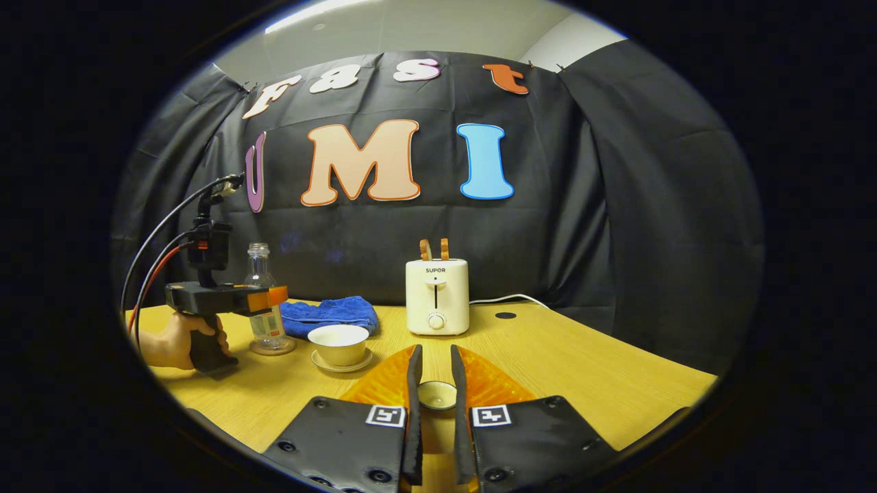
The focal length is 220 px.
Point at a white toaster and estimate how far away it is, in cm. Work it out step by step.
Location: (436, 278)
Opposite edges: (405, 297), (468, 297)
Span in the image = 468 - 405 = 63 px
True span ≈ 12.7 cm
Depth = focal length * true span / span in the image = 220 * 12.7 / 63 = 44.3 cm
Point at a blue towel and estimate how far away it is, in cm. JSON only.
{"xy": [348, 310], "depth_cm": 46.3}
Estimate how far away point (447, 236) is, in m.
0.648
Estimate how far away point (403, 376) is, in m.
0.098
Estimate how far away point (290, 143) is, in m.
0.576
